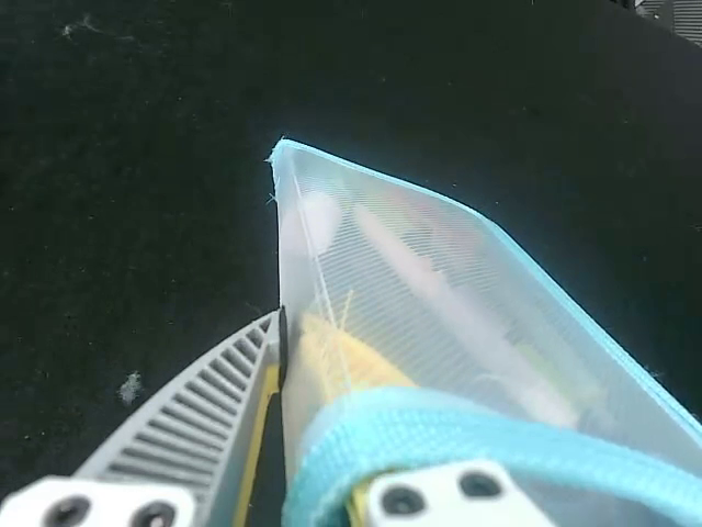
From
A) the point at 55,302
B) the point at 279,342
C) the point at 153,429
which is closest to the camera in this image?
the point at 153,429

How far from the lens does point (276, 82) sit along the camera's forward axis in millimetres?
302

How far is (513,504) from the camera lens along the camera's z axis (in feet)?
0.229

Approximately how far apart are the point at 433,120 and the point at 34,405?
0.875ft

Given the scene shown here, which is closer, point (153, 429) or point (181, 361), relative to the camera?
point (153, 429)

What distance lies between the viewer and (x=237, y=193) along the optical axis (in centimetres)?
26.8

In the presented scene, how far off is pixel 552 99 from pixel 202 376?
0.339 meters

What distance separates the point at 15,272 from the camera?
227 mm

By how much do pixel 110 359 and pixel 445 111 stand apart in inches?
9.68

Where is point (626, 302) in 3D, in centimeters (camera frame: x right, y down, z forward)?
(17.7, 2.8, 30.9)

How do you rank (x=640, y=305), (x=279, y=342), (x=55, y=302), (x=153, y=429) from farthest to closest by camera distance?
1. (x=640, y=305)
2. (x=55, y=302)
3. (x=279, y=342)
4. (x=153, y=429)

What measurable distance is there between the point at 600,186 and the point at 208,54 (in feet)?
0.875

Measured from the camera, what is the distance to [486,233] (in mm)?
277

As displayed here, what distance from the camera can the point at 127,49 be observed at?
28.5 centimetres

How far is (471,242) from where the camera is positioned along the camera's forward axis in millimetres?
261

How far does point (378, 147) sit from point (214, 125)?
97 millimetres

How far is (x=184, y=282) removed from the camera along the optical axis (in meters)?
0.243

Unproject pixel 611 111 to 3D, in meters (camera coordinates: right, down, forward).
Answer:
(0.200, -0.106, 0.367)

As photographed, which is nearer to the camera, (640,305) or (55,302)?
(55,302)

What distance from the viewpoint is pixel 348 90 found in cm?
31.3

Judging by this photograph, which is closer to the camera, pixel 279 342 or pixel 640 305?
pixel 279 342

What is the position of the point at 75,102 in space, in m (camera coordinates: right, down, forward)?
(-0.139, -0.081, 0.265)
